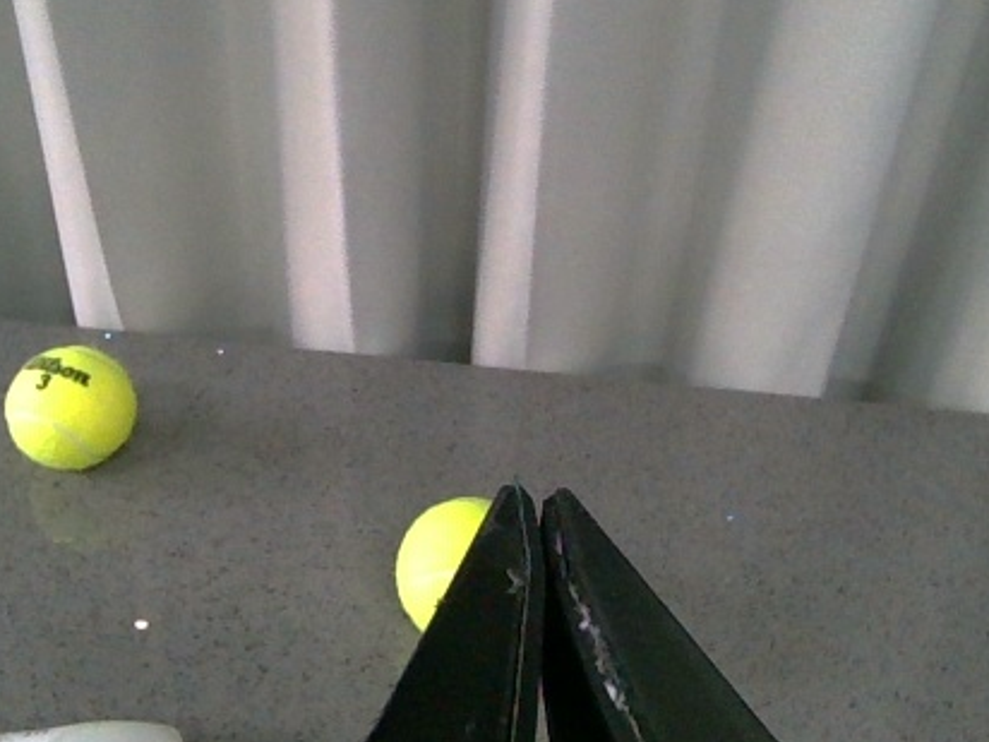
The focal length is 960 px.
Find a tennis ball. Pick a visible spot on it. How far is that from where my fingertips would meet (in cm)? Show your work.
Where the fingertips would meet: at (513, 514), depth ~ 10.0 cm
Tennis ball: at (70, 402), depth ~ 51.1 cm
Ahead = object depth - fingertip depth = 51.1 - 10.0 = 41.1 cm
Right of the fingertips ~ -20.5 cm
Down from the fingertips ~ 3.2 cm
Distance = sqrt(ahead**2 + right**2 + down**2) = sqrt(41.1**2 + (-20.5)**2 + 3.2**2) = 46.0 cm
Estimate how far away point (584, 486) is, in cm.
55.1
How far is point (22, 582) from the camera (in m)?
0.47
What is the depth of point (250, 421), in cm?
59.1
